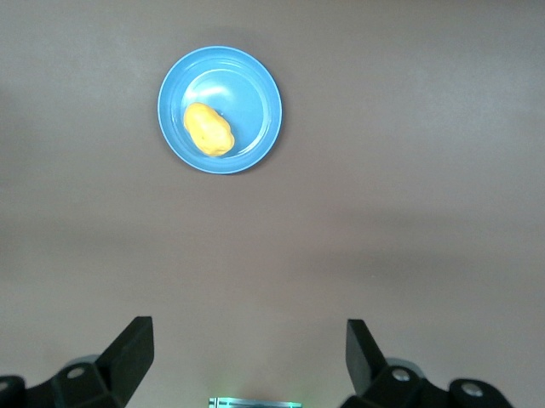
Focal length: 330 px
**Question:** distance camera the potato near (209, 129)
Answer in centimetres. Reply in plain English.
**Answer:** Measured from the camera, the potato near (209, 129) is 50.6 centimetres away.

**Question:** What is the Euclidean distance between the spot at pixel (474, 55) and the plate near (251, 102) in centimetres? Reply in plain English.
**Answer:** The segment joining the spot at pixel (474, 55) and the plate near (251, 102) has a length of 37.2 centimetres.

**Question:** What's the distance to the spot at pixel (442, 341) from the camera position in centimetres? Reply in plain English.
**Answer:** The estimated depth of the spot at pixel (442, 341) from the camera is 65.2 centimetres.

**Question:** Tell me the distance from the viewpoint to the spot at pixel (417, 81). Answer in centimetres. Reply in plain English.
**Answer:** The distance between the lens and the spot at pixel (417, 81) is 54.1 centimetres.

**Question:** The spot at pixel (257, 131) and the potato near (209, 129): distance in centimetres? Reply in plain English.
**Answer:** The straight-line distance between the spot at pixel (257, 131) and the potato near (209, 129) is 8.6 centimetres.

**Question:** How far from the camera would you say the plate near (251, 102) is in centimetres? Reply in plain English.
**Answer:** Seen from the camera, the plate near (251, 102) lies at a depth of 54.3 centimetres.

